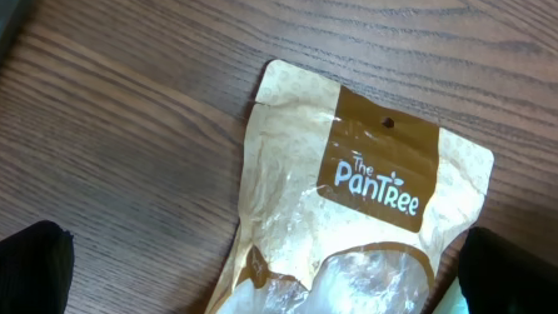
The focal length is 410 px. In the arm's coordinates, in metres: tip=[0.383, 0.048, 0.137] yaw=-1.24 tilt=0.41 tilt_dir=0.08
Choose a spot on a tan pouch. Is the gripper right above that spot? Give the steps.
Tan pouch: pixel (363, 189)
Spot straight below the gripper: (231, 145)
Error right in the picture ≈ 0.068 m
Error up in the picture ≈ -0.018 m
Picture right, in the arm's axes = (cos(yaw), sin(yaw)) = (cos(-1.24), sin(-1.24)) = (0.325, -0.946)
Picture up, in the arm's axes = (-sin(yaw), cos(yaw)) = (0.946, 0.325)
Move = error right × picture right + error up × picture up = 0.068 × (0.325, -0.946) + (-0.018) × (0.946, 0.325) = (0.005, -0.070) m
New position = tip + move = (0.383, 0.048) + (0.005, -0.070) = (0.388, -0.022) m
Length of the move = √(0.005² + (-0.070)²) = 0.070 m
Lined up (within 0.02 m)? 0.070 ≥ 0.02, so no
